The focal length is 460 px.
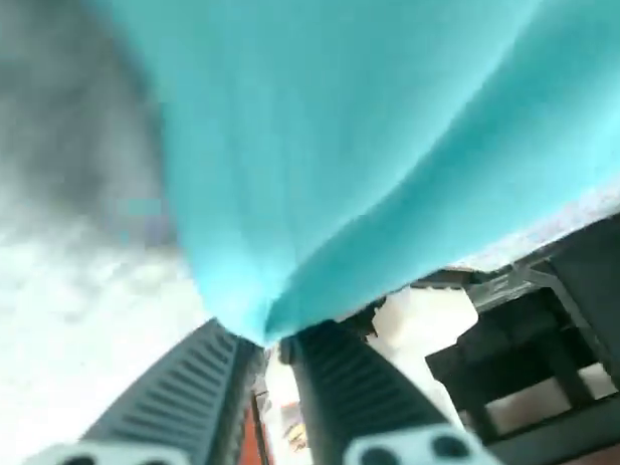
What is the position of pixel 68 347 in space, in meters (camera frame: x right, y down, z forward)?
(-0.072, 0.034, 0.135)

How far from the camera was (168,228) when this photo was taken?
0.10 metres

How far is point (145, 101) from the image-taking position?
6.8cm

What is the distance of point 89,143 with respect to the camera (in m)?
0.07

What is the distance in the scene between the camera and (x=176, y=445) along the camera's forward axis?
78 mm

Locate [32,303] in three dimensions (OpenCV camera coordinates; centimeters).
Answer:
(-6.7, 1.7, 10.9)

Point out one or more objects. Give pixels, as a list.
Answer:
- teal shirt (336, 141)

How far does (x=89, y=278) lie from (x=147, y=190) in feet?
0.12

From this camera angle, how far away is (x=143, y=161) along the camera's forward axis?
7.9 centimetres

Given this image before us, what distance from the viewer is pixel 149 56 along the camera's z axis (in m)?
0.06

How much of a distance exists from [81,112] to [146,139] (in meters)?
0.01

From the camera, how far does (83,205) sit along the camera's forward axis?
0.278 feet

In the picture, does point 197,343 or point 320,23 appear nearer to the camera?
point 320,23

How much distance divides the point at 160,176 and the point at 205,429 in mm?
46

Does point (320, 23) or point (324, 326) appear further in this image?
point (324, 326)

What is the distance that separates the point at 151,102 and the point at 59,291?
0.06 meters

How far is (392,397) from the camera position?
92 mm
